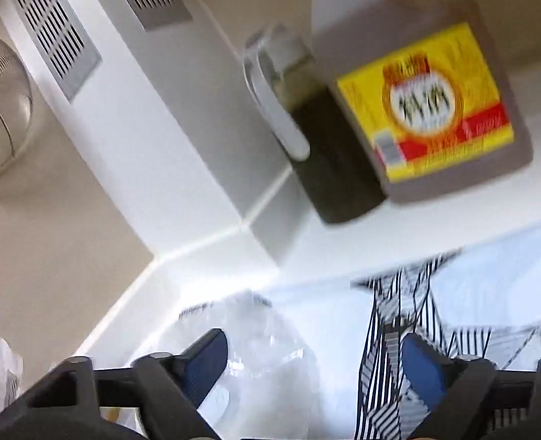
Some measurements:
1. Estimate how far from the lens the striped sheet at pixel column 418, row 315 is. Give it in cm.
17.2 cm.
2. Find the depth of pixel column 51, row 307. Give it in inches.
12.7 in.
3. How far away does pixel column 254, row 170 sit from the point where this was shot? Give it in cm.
38.1 cm.
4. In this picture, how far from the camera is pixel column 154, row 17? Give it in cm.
32.9 cm.
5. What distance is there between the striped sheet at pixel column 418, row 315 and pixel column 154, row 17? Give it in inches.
13.9 in.
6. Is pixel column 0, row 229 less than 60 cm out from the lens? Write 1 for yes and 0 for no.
1
